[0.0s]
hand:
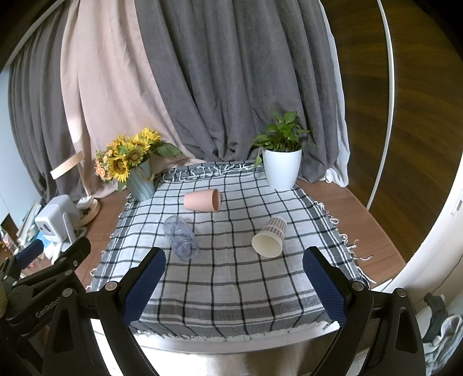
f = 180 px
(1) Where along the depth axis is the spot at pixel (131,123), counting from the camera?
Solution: 61.7 cm
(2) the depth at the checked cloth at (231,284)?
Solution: 36.1 cm
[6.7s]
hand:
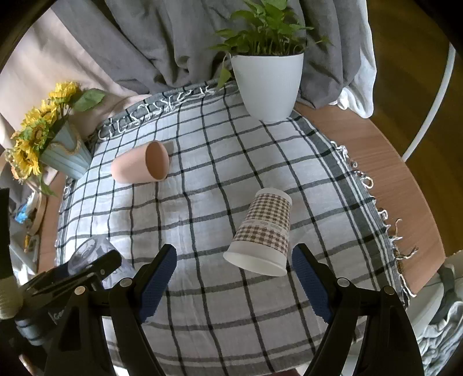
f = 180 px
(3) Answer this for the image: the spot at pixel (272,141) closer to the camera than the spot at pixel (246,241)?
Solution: nope
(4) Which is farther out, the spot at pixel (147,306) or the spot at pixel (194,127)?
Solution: the spot at pixel (194,127)
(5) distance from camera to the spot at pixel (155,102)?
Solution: 40.9 cm
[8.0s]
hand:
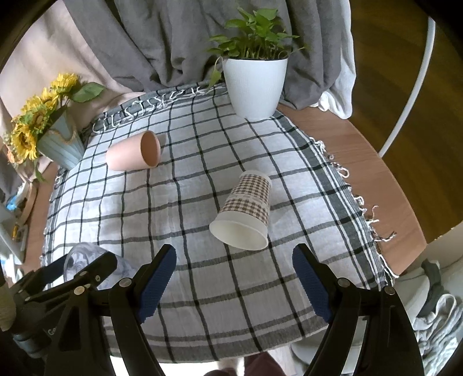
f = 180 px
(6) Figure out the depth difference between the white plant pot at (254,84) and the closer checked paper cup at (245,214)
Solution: 10.1 cm
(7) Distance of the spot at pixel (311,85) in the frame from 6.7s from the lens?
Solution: 33.3 cm
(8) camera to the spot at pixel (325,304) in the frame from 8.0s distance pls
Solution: 6.3 cm
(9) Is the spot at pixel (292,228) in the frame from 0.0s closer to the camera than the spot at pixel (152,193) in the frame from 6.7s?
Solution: nope
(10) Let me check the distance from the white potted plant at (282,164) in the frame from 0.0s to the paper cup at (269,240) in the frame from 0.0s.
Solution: 28.0 cm
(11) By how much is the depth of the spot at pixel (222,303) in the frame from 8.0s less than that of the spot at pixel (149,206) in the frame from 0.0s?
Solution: 42.7 cm
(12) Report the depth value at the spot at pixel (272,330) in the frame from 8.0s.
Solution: 17.9 cm
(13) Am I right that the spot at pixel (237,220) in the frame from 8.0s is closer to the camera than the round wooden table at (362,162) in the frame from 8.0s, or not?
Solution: yep
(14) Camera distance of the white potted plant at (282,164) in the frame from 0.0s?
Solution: 55.9 cm
